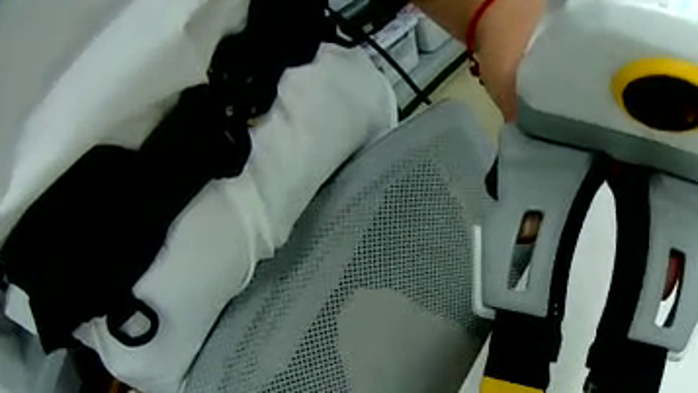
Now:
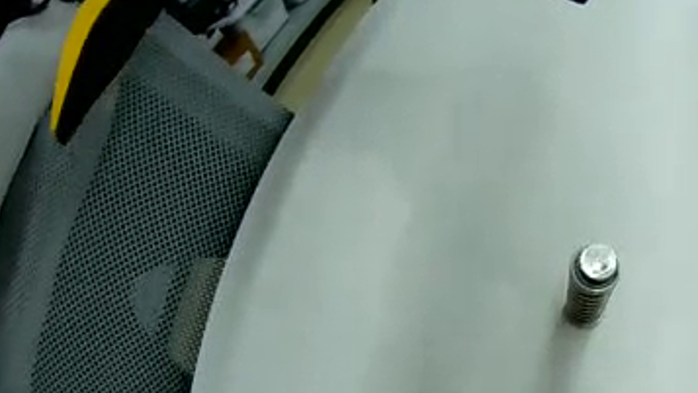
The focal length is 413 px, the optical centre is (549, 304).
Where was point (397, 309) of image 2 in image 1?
hidden
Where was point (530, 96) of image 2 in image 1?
out of view
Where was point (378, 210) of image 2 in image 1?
hidden
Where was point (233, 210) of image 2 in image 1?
hidden
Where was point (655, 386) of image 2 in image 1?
out of view
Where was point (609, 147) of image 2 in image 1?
out of view
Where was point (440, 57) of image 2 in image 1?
hidden
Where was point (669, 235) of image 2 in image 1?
out of view
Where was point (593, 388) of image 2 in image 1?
out of view
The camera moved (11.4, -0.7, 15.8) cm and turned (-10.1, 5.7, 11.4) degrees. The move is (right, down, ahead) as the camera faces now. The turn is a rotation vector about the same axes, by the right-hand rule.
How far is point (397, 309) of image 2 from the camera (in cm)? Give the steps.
In image 1: hidden, so can't triangulate
Depth ≈ 18.3 cm
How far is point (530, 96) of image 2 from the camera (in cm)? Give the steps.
In image 1: out of view, so can't triangulate
Depth ≈ 21.6 cm
